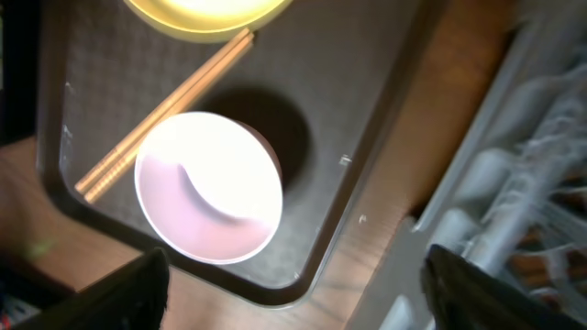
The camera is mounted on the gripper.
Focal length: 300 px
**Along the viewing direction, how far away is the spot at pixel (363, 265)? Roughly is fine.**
Estimated at 264 millimetres.

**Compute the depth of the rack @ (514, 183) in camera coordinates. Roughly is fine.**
Maybe 148 millimetres.

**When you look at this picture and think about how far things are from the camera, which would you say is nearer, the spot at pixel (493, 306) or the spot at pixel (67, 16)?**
Going with the spot at pixel (493, 306).

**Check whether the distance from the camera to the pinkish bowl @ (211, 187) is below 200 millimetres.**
no

